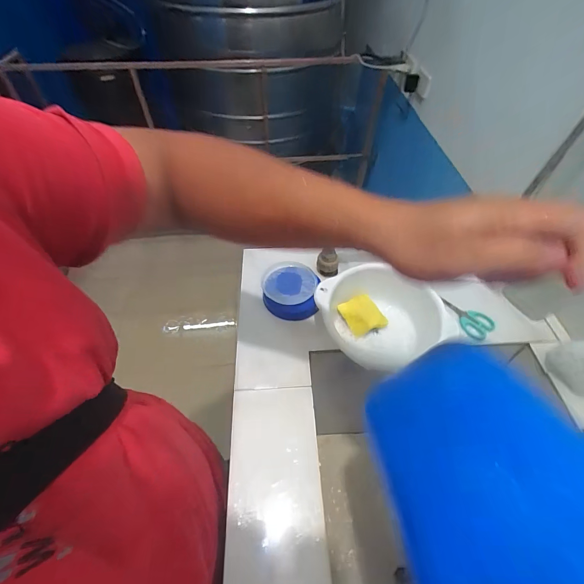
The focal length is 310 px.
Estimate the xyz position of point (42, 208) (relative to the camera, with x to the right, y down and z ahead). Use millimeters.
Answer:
(-169, -57, 209)

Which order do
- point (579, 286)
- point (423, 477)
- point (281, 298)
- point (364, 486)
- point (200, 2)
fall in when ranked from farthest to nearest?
point (200, 2) > point (364, 486) > point (281, 298) > point (423, 477) > point (579, 286)

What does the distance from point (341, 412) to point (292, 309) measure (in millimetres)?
229

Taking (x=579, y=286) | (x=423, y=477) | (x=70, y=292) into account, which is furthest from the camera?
(x=423, y=477)

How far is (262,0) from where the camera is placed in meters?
1.55

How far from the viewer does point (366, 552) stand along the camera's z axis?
0.69m

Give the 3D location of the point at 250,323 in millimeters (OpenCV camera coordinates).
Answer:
(-79, 60, 589)

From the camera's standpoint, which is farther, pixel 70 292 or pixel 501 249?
pixel 70 292

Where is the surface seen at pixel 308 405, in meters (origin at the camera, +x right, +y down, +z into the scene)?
(0.027, 0.184, 0.502)

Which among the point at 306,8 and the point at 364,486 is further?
the point at 306,8

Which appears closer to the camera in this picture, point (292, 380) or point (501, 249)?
point (501, 249)

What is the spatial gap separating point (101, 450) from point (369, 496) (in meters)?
0.70

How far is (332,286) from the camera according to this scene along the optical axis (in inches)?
21.26

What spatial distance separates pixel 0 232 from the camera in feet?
0.61

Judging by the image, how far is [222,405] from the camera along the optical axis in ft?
4.59

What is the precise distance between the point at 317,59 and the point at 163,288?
4.477 feet

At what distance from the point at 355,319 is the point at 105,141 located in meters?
0.45

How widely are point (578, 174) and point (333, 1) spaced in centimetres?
145.8

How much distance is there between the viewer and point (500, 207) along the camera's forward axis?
0.636 ft

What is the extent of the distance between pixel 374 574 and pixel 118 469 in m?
0.69

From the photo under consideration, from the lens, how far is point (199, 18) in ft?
4.47

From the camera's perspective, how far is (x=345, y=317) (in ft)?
1.86

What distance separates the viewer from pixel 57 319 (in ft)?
0.73
